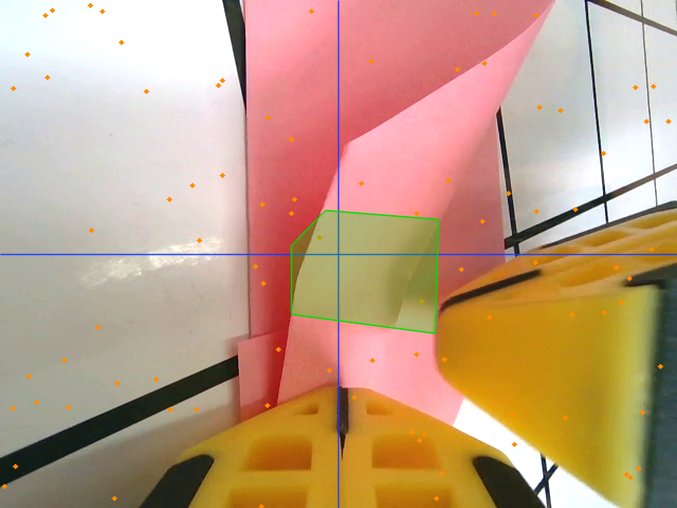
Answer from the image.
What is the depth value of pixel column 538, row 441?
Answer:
3 in
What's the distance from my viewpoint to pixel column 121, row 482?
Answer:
3 in
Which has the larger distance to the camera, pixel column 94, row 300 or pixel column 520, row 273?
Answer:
pixel column 520, row 273
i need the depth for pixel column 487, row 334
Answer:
3 in
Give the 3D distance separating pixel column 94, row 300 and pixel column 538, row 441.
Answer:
3 in
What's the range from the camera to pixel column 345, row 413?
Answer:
3 in
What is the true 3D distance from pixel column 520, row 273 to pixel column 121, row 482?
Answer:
3 in
